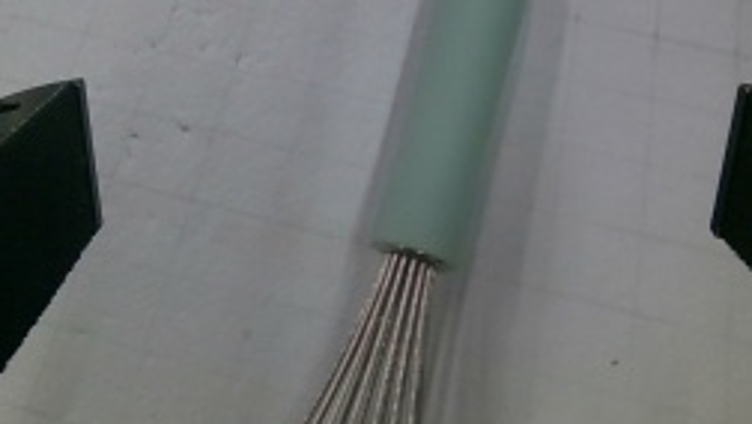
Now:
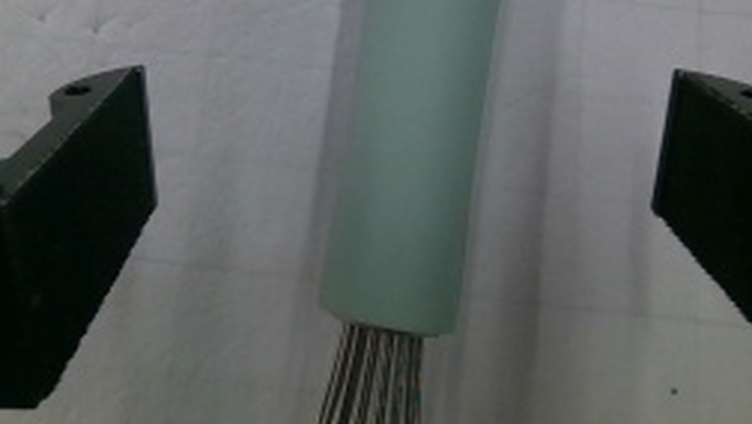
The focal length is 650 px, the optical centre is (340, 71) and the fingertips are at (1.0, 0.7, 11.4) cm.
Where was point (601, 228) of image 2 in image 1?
[569, 237]
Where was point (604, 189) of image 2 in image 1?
[573, 211]
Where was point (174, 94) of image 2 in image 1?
[284, 108]
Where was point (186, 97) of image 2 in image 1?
[292, 110]
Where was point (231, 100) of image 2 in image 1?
[321, 116]
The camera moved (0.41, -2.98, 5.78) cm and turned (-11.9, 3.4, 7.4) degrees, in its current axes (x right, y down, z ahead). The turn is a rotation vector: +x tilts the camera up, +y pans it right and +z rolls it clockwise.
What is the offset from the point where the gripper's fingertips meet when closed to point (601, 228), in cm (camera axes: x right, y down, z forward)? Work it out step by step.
Same point in image 1: (569, 237)
Lens distortion: small
Corrected for the turn = (569, 237) rotated by (11.9, -3.4, -7.4) degrees = (531, 70)
Shift in y = 70 − 228 = -158 px
Pixels from centre = 70 − 71 = -1 px
Depth = (focal length × move down − pixels from centre × move ahead) ÷ shift = (650 × (-2.98) − (-1) × 5.78) ÷ (-158) = (-1937 − (-5.78)) ÷ (-158) = -1931.22 ÷ (-158) = 12.2 cm
Right of the camera = (x − centre x) × depth ÷ focal length = (601 − 340) × 12.2 ÷ 650 = 4.9 cm
Down from the camera = (y − centre y) × depth ÷ focal length = (228 − 71) × 12.2 ÷ 650 = 2.9 cm
Offset = (right, down, depth) − fingertips = (4.9, 2.9, 12.2) − (1.0, 0.7, 11.4) = (3.9, 2.2, 0.8) cm
Would the fingertips close on that exact spot? no
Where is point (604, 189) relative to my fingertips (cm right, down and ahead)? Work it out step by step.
Same point in image 1: (573, 211)
Lens distortion: small
Corrected for the turn = (573, 211) rotated by (11.9, -3.4, -7.4) degrees = (533, 46)
Shift in y = 46 − 189 = -143 px
Pixels from centre = 46 − 71 = -25 px
Depth = (focal length × move down − pixels from centre × move ahead) ÷ shift = (650 × (-2.98) − (-25) × 5.78) ÷ (-143) = (-1937 − (-144.5)) ÷ (-143) = -1792.5 ÷ (-143) = 12.5 cm
Right of the camera = (x − centre x) × depth ÷ focal length = (604 − 340) × 12.5 ÷ 650 = 5.1 cm
Down from the camera = (y − centre y) × depth ÷ focal length = (189 − 71) × 12.5 ÷ 650 = 2.3 cm
Offset = (right, down, depth) − fingertips = (5.1, 2.3, 12.5) − (1.0, 0.7, 11.4) = (4.1, 1.6, 1.1) cm
Would the fingertips close on that exact spot? no
